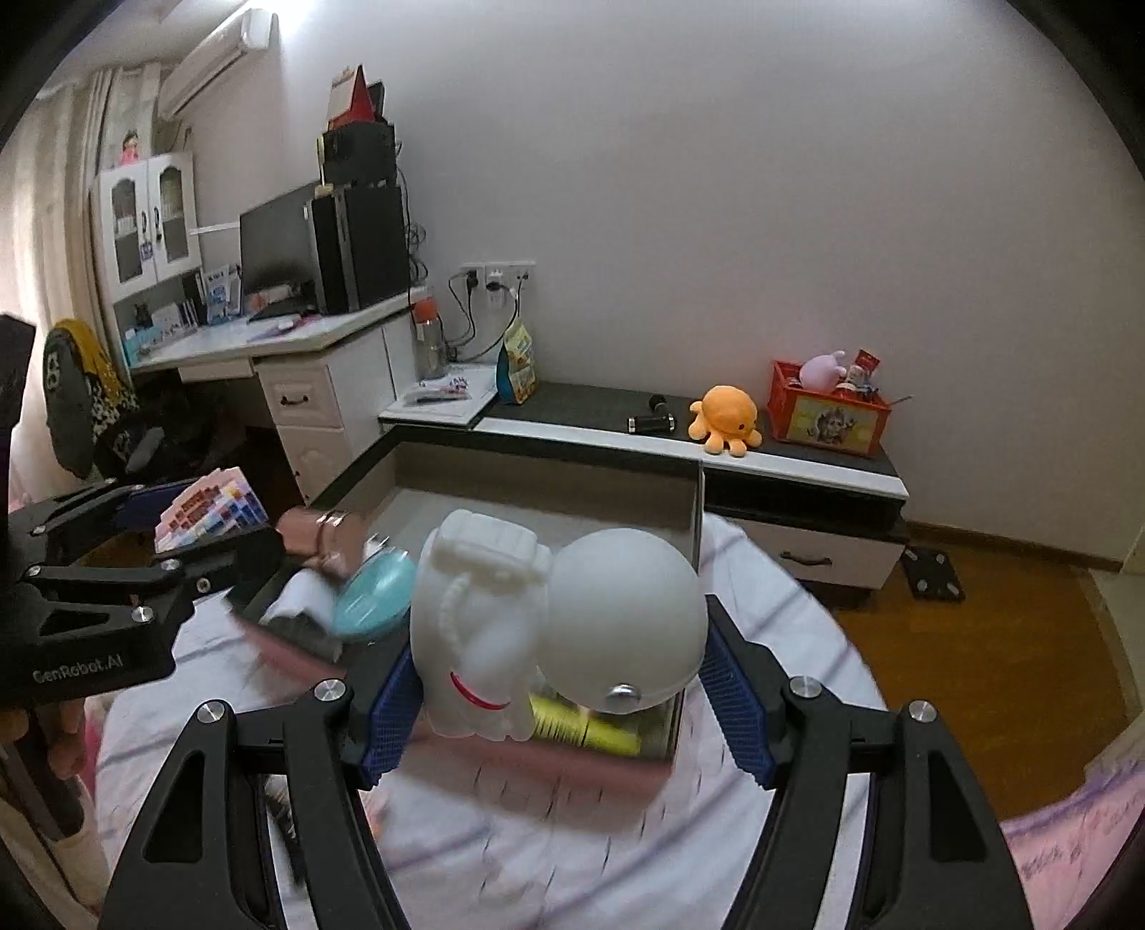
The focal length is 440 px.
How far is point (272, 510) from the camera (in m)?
1.535
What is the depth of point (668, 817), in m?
0.169
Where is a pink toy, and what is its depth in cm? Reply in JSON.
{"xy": [821, 375], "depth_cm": 98.1}
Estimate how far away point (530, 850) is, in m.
0.159
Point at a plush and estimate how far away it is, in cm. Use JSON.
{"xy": [725, 415], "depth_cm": 99.8}
